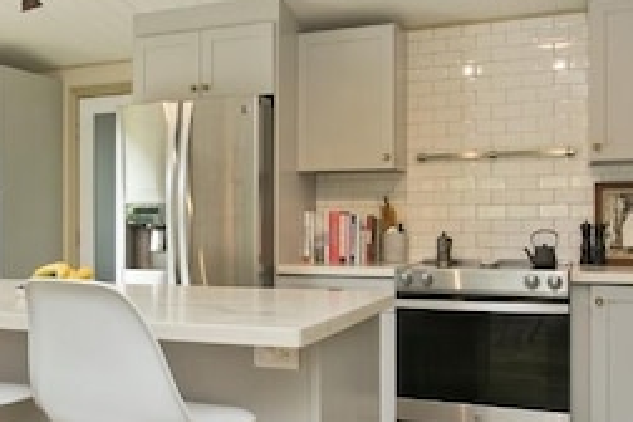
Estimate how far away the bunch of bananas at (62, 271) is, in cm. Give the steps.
Edges: (32, 273), (94, 276)
True size ≈ 18.0 cm
Size in the image = √((94 − 32)² + (276 − 273)²) = 62 px
Focal length ≈ 720 px
Distance from the camera = focal length × true size / size in the image = 720 × 18.0 / 62 = 209.0 cm
